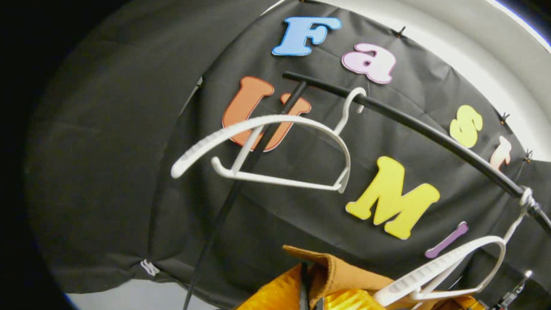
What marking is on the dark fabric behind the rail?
Colourful letters

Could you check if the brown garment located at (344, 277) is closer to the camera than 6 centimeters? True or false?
false

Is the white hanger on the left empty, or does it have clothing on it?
The white hanger on the left is empty.

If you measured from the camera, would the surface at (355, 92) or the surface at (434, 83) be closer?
Pretty sure it's the surface at (355, 92).

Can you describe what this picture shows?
White hangers hang from a black rail above an orange-brown garment, in front of dark fabric decorated with colourful letters.

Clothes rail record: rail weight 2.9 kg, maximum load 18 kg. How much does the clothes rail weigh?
2.9 kg

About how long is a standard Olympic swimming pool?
A standard Olympic swimming pool is 50 metres long.

